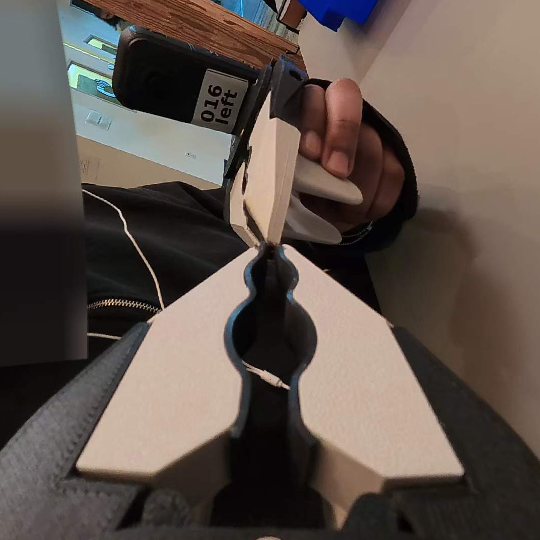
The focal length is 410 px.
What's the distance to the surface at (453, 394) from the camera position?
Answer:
0.076 metres
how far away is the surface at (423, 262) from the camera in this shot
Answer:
0.285 metres
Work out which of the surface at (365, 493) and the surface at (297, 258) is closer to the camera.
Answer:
the surface at (365, 493)
